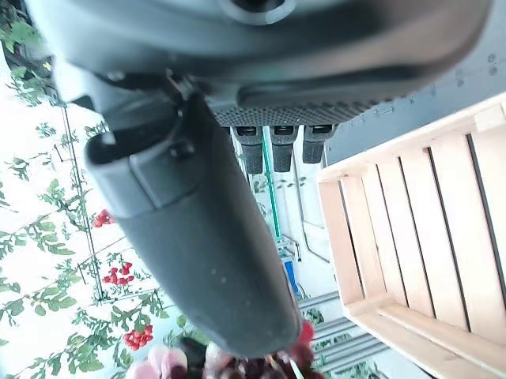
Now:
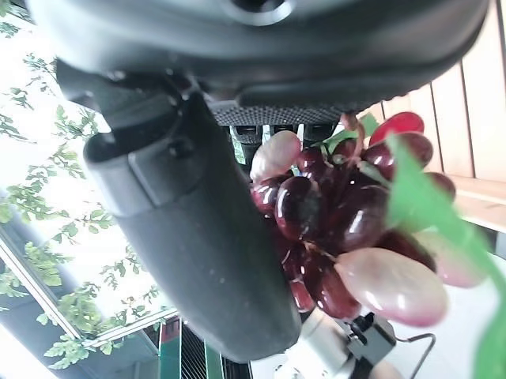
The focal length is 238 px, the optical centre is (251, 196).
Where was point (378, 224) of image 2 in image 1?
out of view
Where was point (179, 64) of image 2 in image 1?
on the gripper
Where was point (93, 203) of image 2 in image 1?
[52, 280]
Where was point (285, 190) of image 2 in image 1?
moved
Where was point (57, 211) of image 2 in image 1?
[9, 284]
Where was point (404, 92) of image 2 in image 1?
on the gripper
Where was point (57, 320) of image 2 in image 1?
out of view
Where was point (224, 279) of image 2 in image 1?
moved
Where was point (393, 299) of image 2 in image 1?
out of view
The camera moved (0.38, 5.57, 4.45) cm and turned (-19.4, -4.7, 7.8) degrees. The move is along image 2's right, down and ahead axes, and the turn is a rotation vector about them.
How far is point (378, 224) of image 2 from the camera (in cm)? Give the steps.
Same point in image 1: out of view, so can't triangulate
Depth: about 9.3 cm
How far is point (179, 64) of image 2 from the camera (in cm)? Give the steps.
Same point in image 1: it moves with the camera, so can't triangulate
Depth: about 4.8 cm
